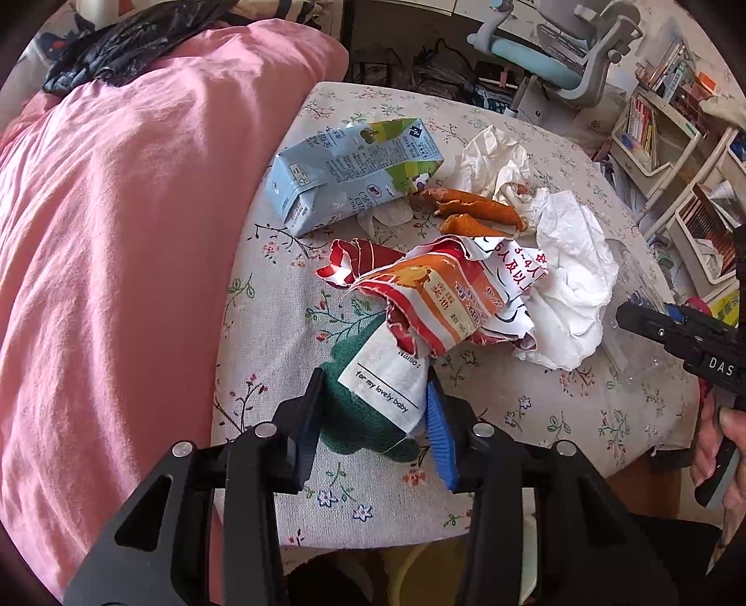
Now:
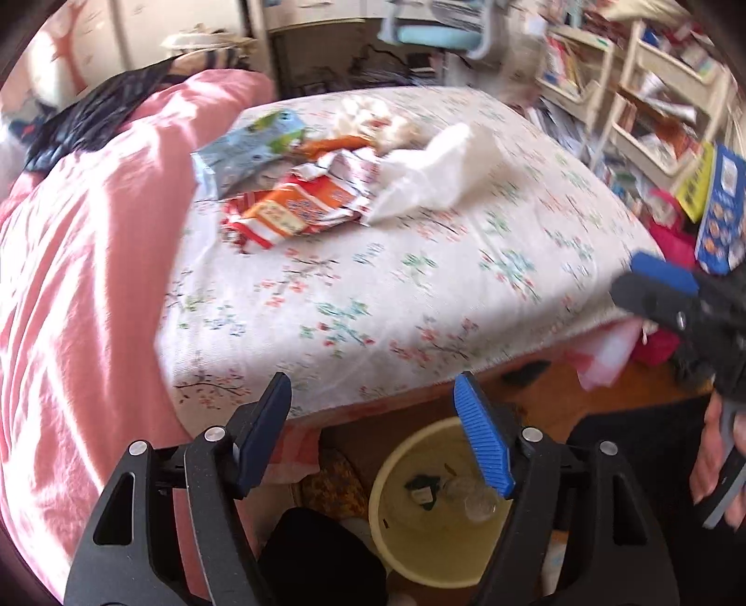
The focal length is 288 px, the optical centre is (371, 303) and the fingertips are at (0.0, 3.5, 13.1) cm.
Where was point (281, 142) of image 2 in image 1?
[406, 174]
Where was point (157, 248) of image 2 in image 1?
[194, 304]
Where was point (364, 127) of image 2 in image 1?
[509, 190]
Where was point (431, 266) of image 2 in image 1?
[567, 433]
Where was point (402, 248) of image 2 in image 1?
[549, 403]
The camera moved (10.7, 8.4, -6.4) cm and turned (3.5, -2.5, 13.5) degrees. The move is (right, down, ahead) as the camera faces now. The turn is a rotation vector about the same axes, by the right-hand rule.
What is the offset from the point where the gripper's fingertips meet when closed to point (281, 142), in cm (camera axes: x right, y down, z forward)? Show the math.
Same point in image 1: (406, 174)
Lens distortion: too large to triangulate
Depth by eye ≈ 26.0 cm
Right of the camera ≈ -9.5 cm
Down from the camera ≈ -17.0 cm
From the fingertips = (right, down, depth) - fingertips = (-9.5, -17.0, 26.0) - (0.0, 3.5, 13.1) = (-9.5, -20.5, 12.9) cm
Between the fingers? no
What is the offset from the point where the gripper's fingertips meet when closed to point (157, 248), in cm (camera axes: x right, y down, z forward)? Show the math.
Same point in image 1: (194, 304)
Lens distortion: too large to triangulate
Depth by eye ≈ 19.9 cm
Right of the camera ≈ -18.8 cm
Down from the camera ≈ -4.8 cm
From the fingertips = (right, down, depth) - fingertips = (-18.8, -4.8, 19.9) - (0.0, 3.5, 13.1) = (-18.8, -8.3, 6.8) cm
Between the fingers? no
